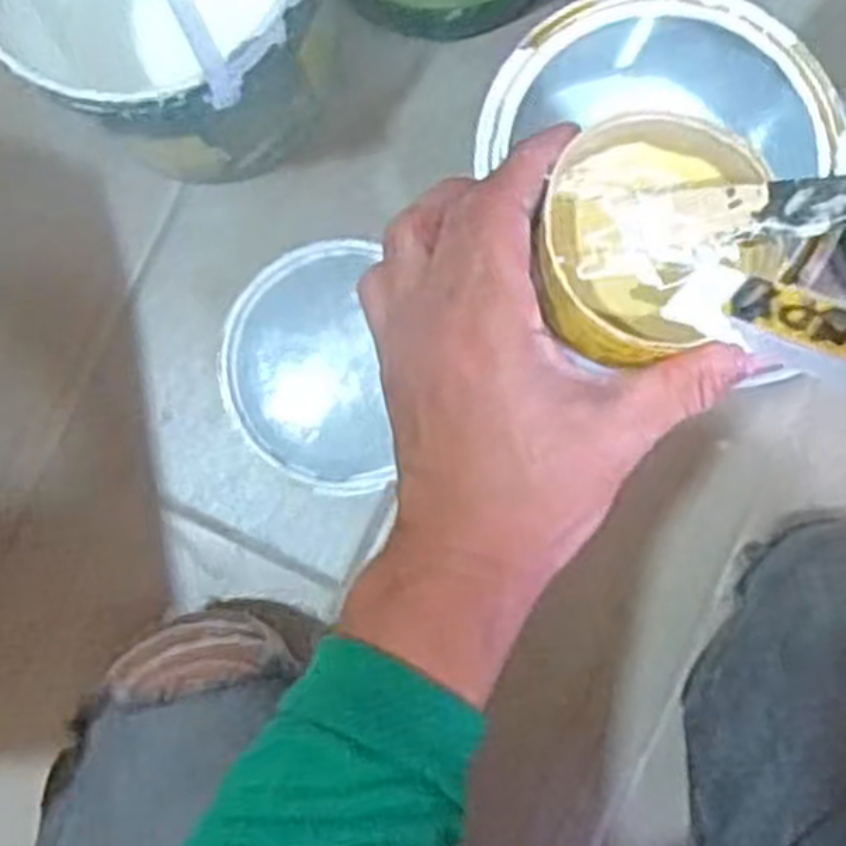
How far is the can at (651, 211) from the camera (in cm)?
39.4
